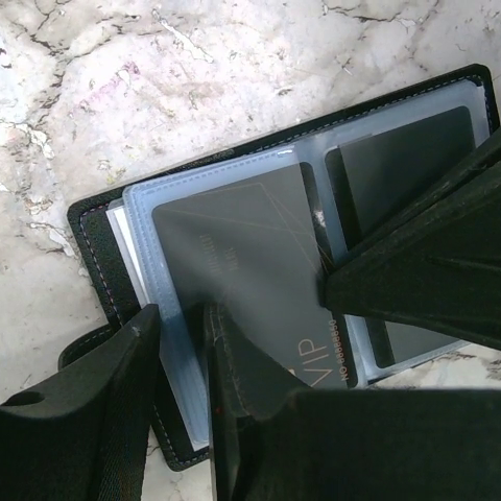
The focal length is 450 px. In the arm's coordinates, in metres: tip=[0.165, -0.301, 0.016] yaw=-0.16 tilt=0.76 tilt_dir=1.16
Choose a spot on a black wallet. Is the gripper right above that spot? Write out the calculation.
Black wallet: pixel (87, 214)
Going straight down, the gripper lands at: (180, 310)
Error right in the picture ≈ -0.029 m
Error up in the picture ≈ 0.032 m
Picture right, in the arm's axes = (cos(yaw), sin(yaw)) = (cos(-0.16), sin(-0.16)) = (0.987, -0.159)
Picture up, in the arm's axes = (-sin(yaw), cos(yaw)) = (0.159, 0.987)
Move = error right · picture right + error up · picture up = -0.029 · (0.987, -0.159) + 0.032 · (0.159, 0.987) = (-0.024, 0.036) m
Target = tip + move = (0.165, -0.301) + (-0.024, 0.036) = (0.141, -0.265) m
Distance to move = √((-0.024)² + 0.036²) = 0.043 m
Lined up (within 0.02 m)? 0.043 ≥ 0.02, so no
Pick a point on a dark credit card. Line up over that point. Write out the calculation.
Dark credit card: pixel (246, 260)
Going straight down, the gripper lands at: (180, 310)
Error right in the picture ≈ 0.023 m
Error up in the picture ≈ 0.016 m
Picture right, in the arm's axes = (cos(yaw), sin(yaw)) = (cos(-0.16), sin(-0.16)) = (0.987, -0.159)
Picture up, in the arm's axes = (-sin(yaw), cos(yaw)) = (0.159, 0.987)
Move = error right · picture right + error up · picture up = 0.023 · (0.987, -0.159) + 0.016 · (0.159, 0.987) = (0.025, 0.012) m
Target = tip + move = (0.165, -0.301) + (0.025, 0.012) = (0.190, -0.289) m
Distance to move = √(0.025² + 0.012²) = 0.028 m
Lined up already (within 0.02 m)? 0.028 ≥ 0.02, so no
